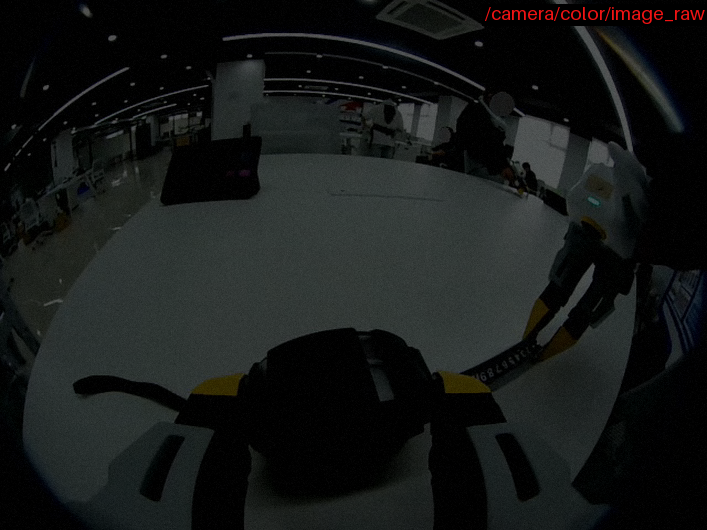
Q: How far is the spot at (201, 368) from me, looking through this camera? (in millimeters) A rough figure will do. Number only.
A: 142
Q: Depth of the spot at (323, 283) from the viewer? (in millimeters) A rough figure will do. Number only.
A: 246
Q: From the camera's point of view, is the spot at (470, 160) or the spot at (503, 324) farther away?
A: spot at (470, 160)
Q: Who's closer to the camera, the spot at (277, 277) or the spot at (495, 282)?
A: spot at (277, 277)
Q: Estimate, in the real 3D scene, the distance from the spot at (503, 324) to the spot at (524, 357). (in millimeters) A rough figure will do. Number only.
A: 61
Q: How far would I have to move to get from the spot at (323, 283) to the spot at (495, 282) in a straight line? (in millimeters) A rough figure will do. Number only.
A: 241
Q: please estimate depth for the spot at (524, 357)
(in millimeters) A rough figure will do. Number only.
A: 161
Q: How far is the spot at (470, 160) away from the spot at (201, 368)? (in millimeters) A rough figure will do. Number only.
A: 1627
